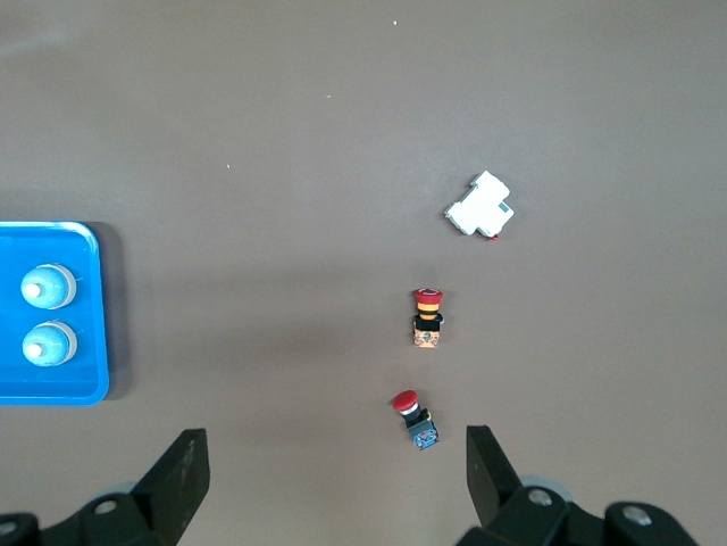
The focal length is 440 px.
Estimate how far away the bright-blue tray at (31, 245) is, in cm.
63.8
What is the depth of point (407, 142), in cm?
59.7
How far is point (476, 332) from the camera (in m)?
0.630
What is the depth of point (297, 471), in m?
0.666
